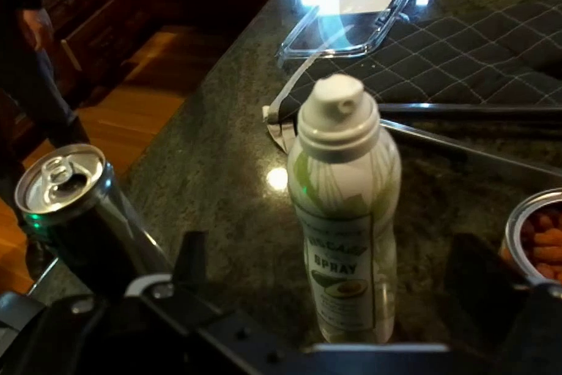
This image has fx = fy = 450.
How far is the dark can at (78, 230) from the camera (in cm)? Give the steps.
Real size ≈ 5.3 cm
Endpoints: (49, 248), (128, 201)
Apparent size = √((128 − 49)² + (248 − 201)²) = 92 px
Depth = focal length × real size / apparent size = 450 × 5.3 / 92 = 25.9 cm
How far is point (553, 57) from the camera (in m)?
0.43
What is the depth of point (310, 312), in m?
0.34
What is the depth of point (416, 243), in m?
0.36
